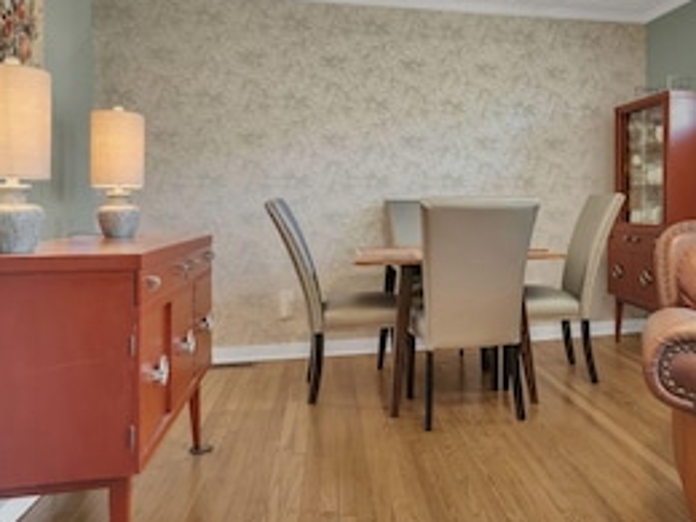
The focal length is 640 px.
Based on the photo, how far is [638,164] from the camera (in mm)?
4047

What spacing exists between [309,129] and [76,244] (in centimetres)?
239

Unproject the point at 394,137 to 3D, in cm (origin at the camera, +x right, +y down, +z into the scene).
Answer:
(36, -85, 431)

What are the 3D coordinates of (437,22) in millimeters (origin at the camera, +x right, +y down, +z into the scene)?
(641, -1655, 4233)

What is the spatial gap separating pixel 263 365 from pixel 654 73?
338 cm

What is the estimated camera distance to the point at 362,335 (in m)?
4.48

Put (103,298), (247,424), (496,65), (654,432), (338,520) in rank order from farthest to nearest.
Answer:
(496,65) > (247,424) > (654,432) > (338,520) > (103,298)

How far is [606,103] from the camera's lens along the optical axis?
171 inches

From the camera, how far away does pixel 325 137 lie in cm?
431

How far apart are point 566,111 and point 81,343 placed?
11.9 feet

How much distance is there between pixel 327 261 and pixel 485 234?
1874 millimetres

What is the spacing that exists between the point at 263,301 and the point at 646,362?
315 centimetres

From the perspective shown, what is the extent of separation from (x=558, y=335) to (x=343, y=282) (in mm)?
1678

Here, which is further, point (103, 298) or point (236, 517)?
point (236, 517)

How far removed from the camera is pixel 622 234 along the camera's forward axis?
4070 mm

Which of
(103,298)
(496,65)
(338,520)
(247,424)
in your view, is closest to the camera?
(103,298)

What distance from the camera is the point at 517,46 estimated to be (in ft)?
14.0

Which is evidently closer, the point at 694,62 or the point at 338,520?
the point at 338,520

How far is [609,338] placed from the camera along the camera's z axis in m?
4.32

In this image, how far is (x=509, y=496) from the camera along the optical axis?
2.15m

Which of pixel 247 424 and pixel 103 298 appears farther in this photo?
pixel 247 424

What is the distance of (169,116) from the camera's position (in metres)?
4.29

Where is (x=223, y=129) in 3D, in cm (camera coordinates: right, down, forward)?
(-72, -86, 430)
